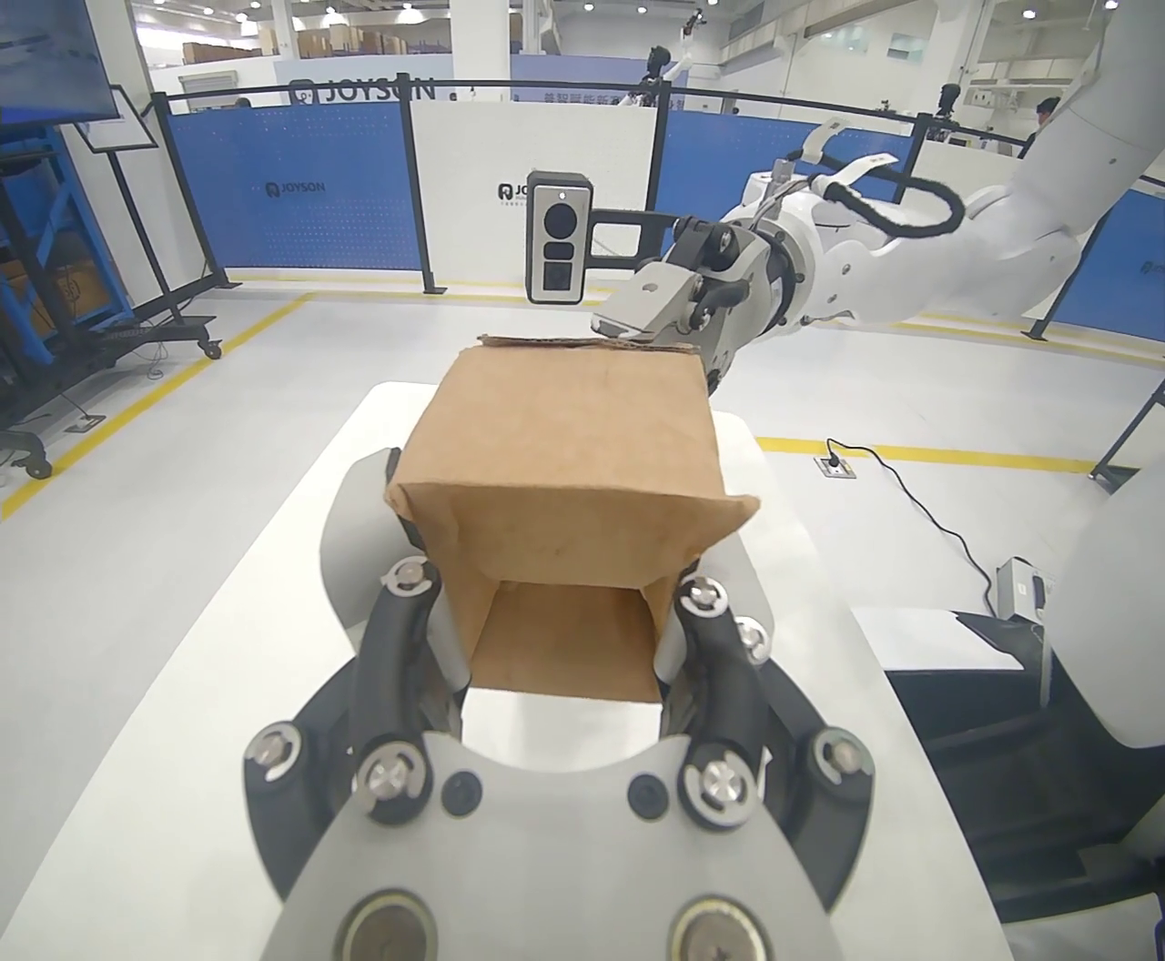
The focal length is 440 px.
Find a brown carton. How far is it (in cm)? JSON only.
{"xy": [560, 485], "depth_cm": 8.8}
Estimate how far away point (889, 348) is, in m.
2.54
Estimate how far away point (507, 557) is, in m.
0.10
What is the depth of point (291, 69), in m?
2.96
